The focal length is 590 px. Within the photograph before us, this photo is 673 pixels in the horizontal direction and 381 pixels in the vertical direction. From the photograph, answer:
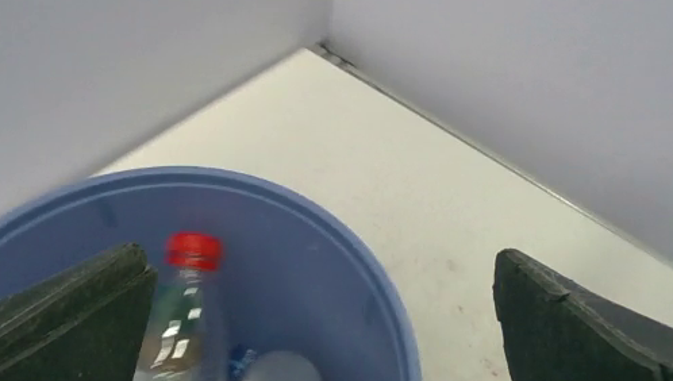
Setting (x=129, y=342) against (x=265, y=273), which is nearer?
(x=129, y=342)

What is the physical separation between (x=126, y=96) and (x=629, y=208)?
2.064 ft

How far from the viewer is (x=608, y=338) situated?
0.086 m

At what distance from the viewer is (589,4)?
0.637m

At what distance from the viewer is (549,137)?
2.496 feet

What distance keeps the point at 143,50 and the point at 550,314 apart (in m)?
0.623

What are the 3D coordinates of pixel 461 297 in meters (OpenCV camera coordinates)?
(0.134, 0.115, 0.625)

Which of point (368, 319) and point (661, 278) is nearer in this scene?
point (368, 319)

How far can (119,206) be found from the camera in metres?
0.339

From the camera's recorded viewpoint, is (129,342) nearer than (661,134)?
Yes

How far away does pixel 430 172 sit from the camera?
0.742 m

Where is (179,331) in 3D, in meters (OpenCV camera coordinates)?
(-0.094, 0.084, 0.349)

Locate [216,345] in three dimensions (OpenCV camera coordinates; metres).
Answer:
(-0.073, 0.095, 0.357)

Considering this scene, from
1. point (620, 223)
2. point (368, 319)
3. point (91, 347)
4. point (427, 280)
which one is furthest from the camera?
point (620, 223)

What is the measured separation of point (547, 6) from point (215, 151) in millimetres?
429

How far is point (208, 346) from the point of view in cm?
35.2

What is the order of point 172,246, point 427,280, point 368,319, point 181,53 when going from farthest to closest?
point 181,53
point 427,280
point 172,246
point 368,319

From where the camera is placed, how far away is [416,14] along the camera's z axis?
0.794m

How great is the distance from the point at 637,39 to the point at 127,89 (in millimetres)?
563

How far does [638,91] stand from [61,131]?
2.080ft

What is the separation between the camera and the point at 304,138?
2.485 ft

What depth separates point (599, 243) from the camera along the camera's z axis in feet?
2.278

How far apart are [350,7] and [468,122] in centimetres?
24.2
